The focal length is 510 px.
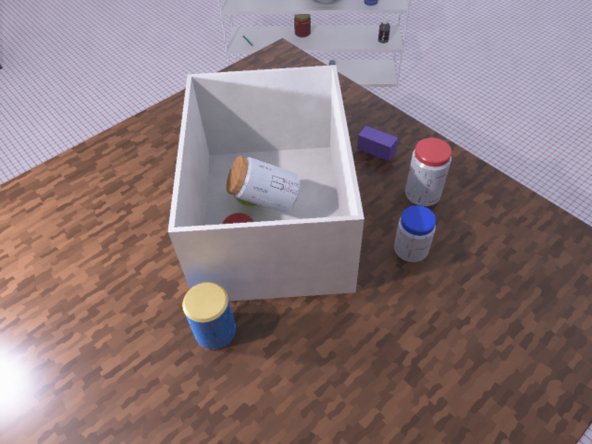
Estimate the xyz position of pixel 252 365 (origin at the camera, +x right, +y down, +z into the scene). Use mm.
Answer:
(-75, 246, 865)

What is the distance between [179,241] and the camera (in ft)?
2.599

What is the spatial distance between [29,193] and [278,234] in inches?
26.29

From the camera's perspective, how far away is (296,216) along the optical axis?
1061 mm

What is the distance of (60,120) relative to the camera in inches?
103.81

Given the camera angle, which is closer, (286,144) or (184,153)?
(184,153)

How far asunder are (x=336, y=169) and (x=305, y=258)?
0.295 meters

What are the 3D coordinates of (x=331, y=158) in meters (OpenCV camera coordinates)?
(0.082, -0.146, 1.164)

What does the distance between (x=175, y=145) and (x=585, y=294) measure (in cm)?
92.3

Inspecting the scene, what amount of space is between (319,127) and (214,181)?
0.874 ft

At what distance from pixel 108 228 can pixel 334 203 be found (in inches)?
18.82

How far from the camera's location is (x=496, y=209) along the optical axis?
1059 millimetres

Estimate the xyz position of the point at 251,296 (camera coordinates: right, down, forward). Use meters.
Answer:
(-0.083, 0.138, 0.936)

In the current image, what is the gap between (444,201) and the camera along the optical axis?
42.44 inches

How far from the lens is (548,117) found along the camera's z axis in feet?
8.298

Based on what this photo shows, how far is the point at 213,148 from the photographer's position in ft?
3.836

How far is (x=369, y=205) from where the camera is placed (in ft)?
3.533

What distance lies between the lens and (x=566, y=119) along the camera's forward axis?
2.512 meters

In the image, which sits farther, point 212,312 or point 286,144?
point 286,144

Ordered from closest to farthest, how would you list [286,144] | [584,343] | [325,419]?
1. [325,419]
2. [584,343]
3. [286,144]

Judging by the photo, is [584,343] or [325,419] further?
[584,343]

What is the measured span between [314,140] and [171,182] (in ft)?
1.115

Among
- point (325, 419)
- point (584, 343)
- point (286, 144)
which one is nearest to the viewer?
point (325, 419)
